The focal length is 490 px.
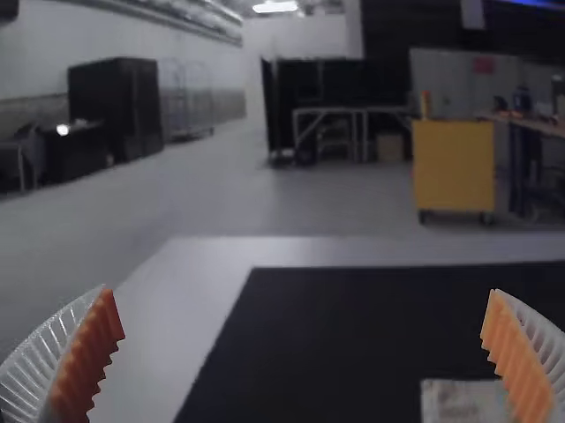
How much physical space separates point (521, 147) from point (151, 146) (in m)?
6.390

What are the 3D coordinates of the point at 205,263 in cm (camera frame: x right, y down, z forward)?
(-20.7, 9.0, 100.2)

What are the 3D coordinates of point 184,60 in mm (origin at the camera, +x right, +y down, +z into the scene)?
(-2443, -3250, 9161)

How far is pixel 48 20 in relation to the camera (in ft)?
18.853

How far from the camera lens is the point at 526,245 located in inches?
40.18

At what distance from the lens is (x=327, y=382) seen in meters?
0.539

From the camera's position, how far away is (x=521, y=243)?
1032 mm

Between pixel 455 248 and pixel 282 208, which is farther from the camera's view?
pixel 282 208

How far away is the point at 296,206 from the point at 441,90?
3.599 metres

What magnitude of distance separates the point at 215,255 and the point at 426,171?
3113 millimetres

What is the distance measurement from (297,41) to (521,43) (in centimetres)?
443.8

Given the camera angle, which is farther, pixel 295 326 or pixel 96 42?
pixel 96 42

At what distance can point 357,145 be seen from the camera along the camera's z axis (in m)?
7.773

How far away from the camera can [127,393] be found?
52.4 cm

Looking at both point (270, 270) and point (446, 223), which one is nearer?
point (270, 270)

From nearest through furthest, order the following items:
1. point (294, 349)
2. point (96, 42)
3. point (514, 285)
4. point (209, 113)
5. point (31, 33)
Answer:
1. point (294, 349)
2. point (514, 285)
3. point (31, 33)
4. point (96, 42)
5. point (209, 113)

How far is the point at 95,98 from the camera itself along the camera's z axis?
23.379 ft

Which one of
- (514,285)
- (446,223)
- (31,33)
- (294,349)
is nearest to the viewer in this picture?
(294,349)

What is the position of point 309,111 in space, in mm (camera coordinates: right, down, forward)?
(79, -1742, 7658)

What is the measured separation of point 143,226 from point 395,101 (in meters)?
4.676

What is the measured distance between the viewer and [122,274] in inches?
127.84

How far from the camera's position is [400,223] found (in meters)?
4.234

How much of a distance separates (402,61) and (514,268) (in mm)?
7080
